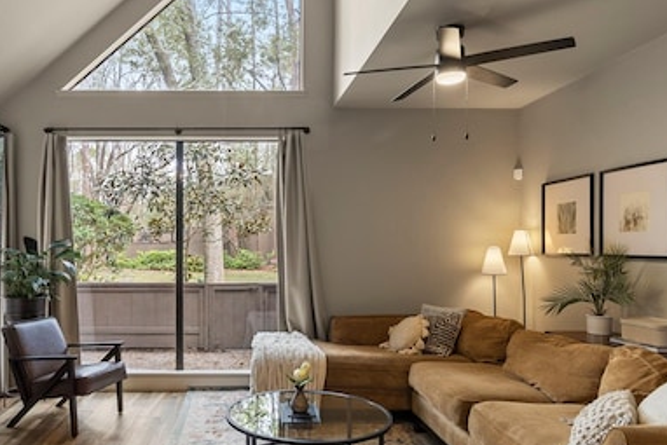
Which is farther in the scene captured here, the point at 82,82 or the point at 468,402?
the point at 82,82

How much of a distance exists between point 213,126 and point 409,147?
6.24ft

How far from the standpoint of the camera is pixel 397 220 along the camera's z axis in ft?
18.3

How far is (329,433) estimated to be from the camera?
296 centimetres

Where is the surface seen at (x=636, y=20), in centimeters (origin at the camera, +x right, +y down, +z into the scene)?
(174, -118, 369)

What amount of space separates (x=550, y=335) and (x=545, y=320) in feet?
3.80

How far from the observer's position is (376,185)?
5579 millimetres

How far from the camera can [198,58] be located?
5362mm

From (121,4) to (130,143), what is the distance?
1.30m

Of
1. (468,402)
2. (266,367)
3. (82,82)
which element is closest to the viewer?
(468,402)

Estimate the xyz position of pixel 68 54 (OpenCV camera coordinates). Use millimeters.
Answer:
(-2511, -1595, 5065)

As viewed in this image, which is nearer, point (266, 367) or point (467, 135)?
point (266, 367)

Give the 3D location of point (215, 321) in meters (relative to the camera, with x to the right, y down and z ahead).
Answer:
(-1.16, 0.98, 5.32)

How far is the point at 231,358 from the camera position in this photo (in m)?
5.32

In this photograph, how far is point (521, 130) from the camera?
577 centimetres

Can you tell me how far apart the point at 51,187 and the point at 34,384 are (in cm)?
199

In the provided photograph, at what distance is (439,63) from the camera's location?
3443mm

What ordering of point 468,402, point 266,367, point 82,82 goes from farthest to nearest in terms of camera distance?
point 82,82
point 266,367
point 468,402

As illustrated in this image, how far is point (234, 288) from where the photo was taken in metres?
5.35

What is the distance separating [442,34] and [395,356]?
239 cm

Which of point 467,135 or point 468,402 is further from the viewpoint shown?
point 467,135

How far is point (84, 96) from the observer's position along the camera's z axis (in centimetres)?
509

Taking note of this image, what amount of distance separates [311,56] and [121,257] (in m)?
2.68
